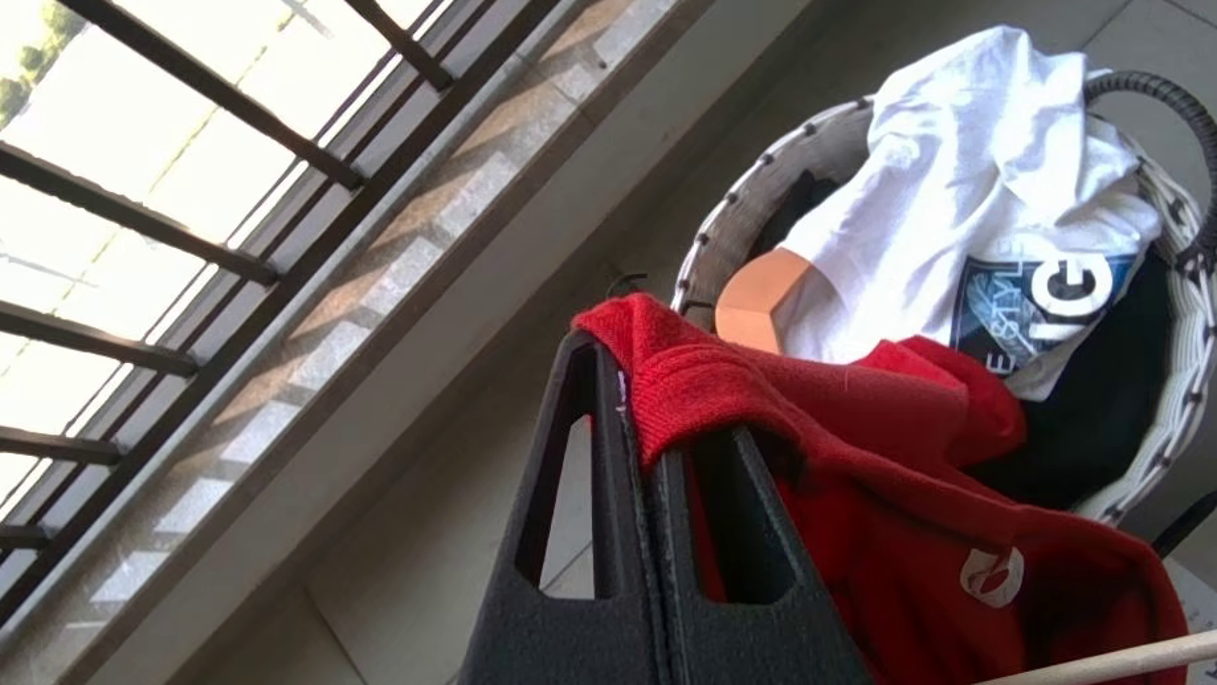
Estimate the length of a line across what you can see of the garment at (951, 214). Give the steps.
Physical span: about 19.0 cm
Endpoints: (866, 161), (1104, 310)
Span in the image = sqrt((1104 - 866)^2 + (310 - 161)^2) = 281 px
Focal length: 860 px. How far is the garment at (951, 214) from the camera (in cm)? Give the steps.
Distance = focal length * physical span / span in the image = 860 * 19.0 / 281 = 58.1 cm
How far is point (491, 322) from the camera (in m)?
1.042
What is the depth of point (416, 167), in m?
0.878
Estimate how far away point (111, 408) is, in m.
0.918
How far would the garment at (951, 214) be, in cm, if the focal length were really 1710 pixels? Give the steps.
Distance = focal length * physical span / span in the image = 1710 * 19.0 / 281 = 115.6 cm
